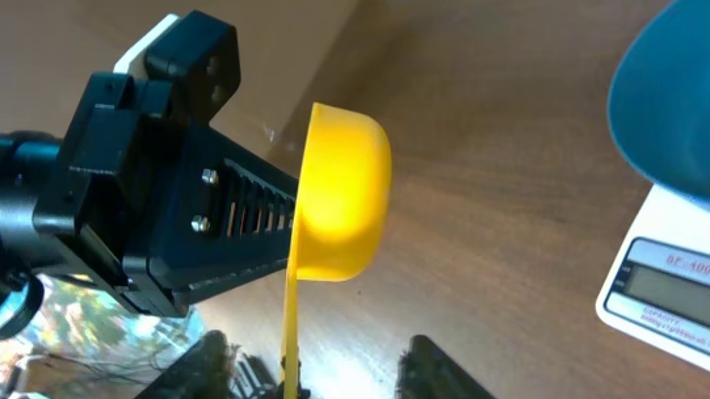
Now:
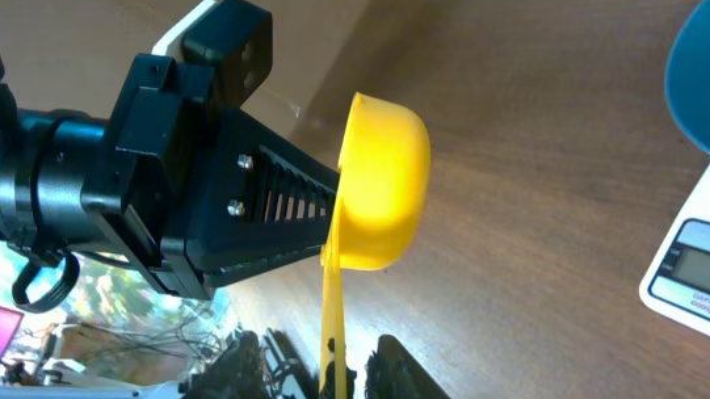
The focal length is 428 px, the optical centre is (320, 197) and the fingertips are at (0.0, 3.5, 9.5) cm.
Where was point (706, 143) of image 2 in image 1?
[646, 169]
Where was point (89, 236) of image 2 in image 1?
[54, 259]
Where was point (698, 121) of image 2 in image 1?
[639, 148]
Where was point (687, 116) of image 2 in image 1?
[628, 143]
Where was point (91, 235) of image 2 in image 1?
[55, 257]
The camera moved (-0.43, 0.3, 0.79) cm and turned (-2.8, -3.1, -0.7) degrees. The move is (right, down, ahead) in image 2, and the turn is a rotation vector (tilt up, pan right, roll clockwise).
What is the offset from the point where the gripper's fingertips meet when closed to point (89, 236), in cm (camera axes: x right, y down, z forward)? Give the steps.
Same point in image 1: (54, 259)
Lens distortion: small
With the camera's turn undone = (54, 259) rotated by (2.8, 3.1, 0.7) degrees = (86, 233)
Shift in x = 86 - 89 = -3 px, too small to triangulate
Depth by eye: about 16.3 cm
Right of the camera = (x - centre x) * depth / focal length = (89 - 320) * 16.3 / 428 = -8.8 cm
Down from the camera = (y - centre y) * depth / focal length = (236 - 197) * 16.3 / 428 = 1.5 cm
From the fingertips = (right, down, depth) - fingertips = (-8.8, 1.5, 16.3) - (0.0, 3.5, 9.5) = (-8.8, -2.0, 6.8) cm
If I closed now, would that point be between the fingertips? no
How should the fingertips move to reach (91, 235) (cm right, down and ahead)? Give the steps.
Same point in image 1: (55, 257)
Lens distortion: small
With the camera's turn undone = (55, 257) rotated by (2.8, 3.1, 0.7) degrees = (87, 231)
Shift in x = 87 - 91 = -4 px, too small to triangulate
Depth by eye: about 16.3 cm
Right of the camera = (x - centre x) * depth / focal length = (91 - 320) * 16.3 / 428 = -8.7 cm
Down from the camera = (y - centre y) * depth / focal length = (235 - 197) * 16.3 / 428 = 1.4 cm
From the fingertips = (right, down, depth) - fingertips = (-8.7, 1.4, 16.3) - (0.0, 3.5, 9.5) = (-8.7, -2.1, 6.8) cm
If I closed now, would that point be between the fingertips? no
